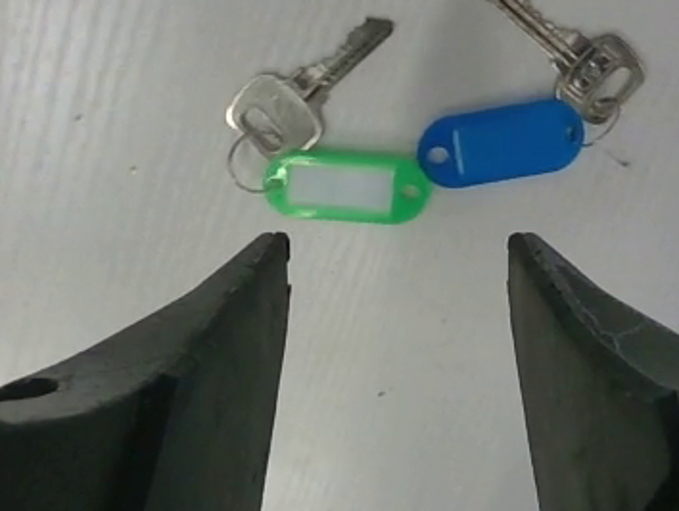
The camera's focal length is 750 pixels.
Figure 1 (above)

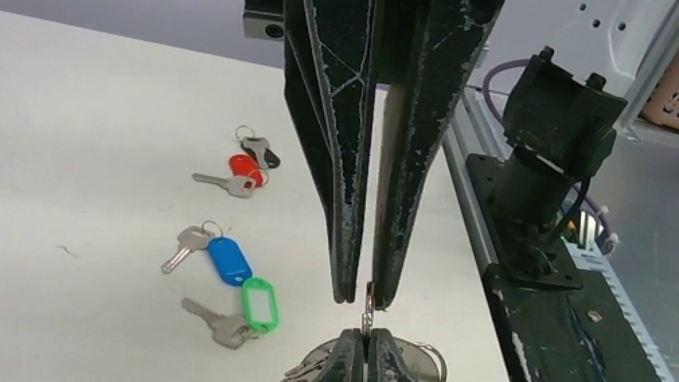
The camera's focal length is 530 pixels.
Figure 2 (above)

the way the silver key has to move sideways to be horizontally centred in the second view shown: right.
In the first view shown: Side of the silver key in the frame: right.
